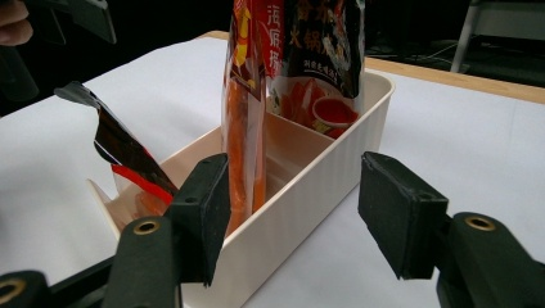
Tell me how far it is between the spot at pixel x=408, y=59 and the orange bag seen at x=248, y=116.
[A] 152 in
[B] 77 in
[B] 77 in
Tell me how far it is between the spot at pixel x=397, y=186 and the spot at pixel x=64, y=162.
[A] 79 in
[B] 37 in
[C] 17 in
[C] 17 in
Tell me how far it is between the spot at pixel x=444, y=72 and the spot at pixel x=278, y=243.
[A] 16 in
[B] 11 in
[A] 16 in
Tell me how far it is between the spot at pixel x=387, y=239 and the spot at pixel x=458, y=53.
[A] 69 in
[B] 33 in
[A] 69 in
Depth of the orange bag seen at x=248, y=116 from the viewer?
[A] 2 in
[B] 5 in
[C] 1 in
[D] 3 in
[B] 5 in
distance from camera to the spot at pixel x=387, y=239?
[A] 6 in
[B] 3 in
[B] 3 in
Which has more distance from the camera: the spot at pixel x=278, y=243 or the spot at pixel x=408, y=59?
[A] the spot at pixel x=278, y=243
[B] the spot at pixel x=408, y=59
[B] the spot at pixel x=408, y=59
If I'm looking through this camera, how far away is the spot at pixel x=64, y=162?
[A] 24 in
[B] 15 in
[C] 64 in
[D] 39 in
[B] 15 in
